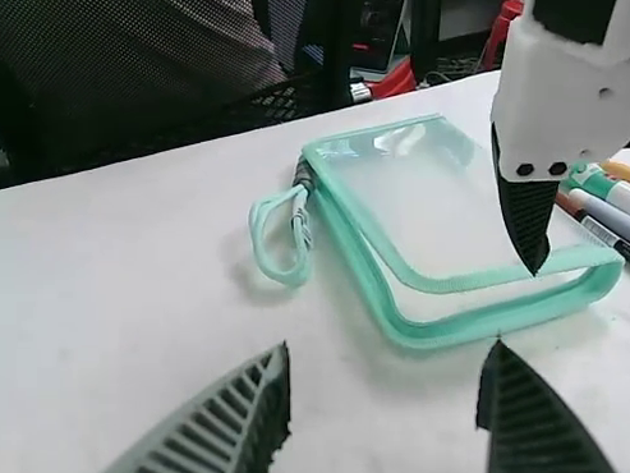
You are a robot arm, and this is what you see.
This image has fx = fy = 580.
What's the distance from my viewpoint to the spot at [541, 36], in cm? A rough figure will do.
16 centimetres
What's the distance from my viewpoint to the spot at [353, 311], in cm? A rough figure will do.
31 centimetres
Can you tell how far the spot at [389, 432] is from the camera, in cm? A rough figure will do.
25 centimetres
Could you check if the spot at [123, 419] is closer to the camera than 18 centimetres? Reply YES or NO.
NO
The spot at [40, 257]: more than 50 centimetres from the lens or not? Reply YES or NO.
NO
